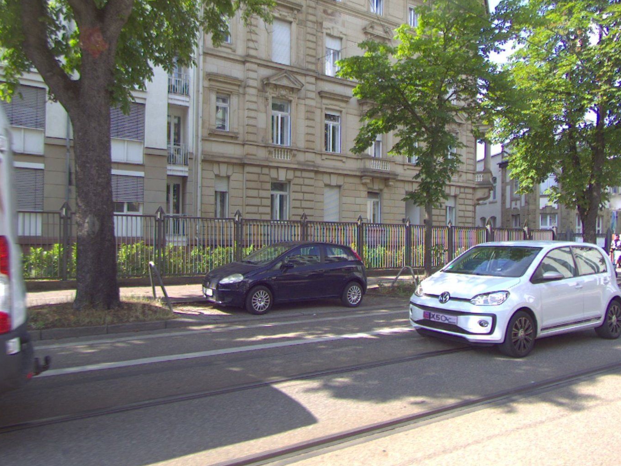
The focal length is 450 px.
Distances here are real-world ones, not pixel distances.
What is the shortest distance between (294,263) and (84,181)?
4.60 meters

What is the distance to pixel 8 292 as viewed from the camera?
2848 mm

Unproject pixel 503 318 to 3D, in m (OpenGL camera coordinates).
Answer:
(2.45, -1.04, -6.02)

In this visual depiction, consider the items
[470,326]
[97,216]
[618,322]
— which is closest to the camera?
[470,326]

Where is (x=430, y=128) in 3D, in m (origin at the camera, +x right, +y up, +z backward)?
(3.42, 2.88, -13.36)

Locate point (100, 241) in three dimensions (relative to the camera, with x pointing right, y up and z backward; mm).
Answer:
(-3827, -137, -7886)

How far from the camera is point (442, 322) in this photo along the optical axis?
6.37m

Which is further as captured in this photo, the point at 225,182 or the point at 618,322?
the point at 225,182

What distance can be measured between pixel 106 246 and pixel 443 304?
5.83 meters

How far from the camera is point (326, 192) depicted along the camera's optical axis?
24123mm

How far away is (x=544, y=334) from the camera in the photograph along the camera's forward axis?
24.2ft

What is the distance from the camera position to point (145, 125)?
720 inches

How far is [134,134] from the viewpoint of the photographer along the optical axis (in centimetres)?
1817

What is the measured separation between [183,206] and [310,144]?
287 inches

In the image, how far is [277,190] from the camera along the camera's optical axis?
874 inches

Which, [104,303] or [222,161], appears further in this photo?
[222,161]

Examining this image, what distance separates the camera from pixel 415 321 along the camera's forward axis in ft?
21.4

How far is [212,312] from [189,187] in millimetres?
11459

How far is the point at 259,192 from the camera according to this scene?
21.3m

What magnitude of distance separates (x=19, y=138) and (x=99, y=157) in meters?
5.23

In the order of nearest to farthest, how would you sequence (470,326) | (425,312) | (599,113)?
(470,326) < (425,312) < (599,113)

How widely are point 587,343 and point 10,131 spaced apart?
7606mm

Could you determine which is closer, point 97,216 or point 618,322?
point 97,216
